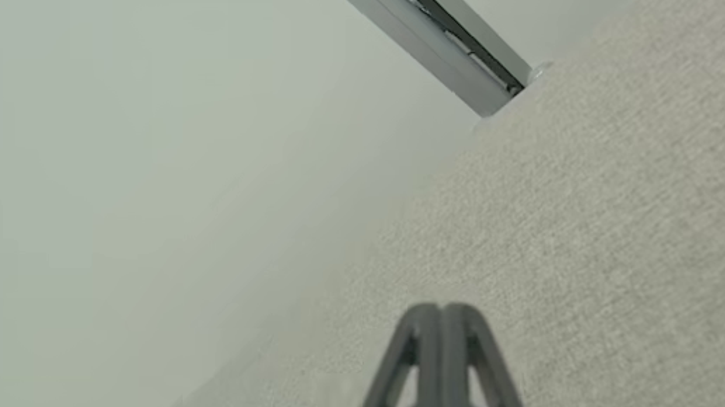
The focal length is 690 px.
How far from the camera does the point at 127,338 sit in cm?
90.6

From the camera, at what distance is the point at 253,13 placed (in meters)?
0.68

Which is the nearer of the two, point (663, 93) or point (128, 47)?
point (663, 93)

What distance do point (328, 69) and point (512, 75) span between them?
18.1cm

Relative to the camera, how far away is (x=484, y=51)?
0.69 meters

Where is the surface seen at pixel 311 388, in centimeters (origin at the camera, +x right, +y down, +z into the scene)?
(-2.7, 9.7, 36.0)

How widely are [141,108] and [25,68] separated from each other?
0.358 feet

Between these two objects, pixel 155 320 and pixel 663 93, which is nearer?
pixel 663 93

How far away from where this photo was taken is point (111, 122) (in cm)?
74.6

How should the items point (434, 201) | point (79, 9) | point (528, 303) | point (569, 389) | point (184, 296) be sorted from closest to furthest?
point (569, 389), point (528, 303), point (434, 201), point (79, 9), point (184, 296)

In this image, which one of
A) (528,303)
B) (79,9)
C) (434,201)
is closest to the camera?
(528,303)

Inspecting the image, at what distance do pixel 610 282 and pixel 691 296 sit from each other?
0.03 meters

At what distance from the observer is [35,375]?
37.26 inches

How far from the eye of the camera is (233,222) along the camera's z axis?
0.80 meters

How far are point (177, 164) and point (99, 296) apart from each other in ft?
0.72

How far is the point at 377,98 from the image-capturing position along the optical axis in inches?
28.11

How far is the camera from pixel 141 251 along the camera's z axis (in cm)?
82.9

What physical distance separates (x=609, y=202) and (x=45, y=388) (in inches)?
36.31

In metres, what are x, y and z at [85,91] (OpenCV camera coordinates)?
(-0.269, -0.106, 0.730)

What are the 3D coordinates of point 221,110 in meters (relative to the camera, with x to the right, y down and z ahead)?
(-0.139, -0.091, 0.732)

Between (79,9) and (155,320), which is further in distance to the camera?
(155,320)

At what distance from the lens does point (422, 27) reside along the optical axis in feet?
2.22

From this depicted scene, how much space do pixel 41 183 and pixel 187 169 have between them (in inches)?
6.27
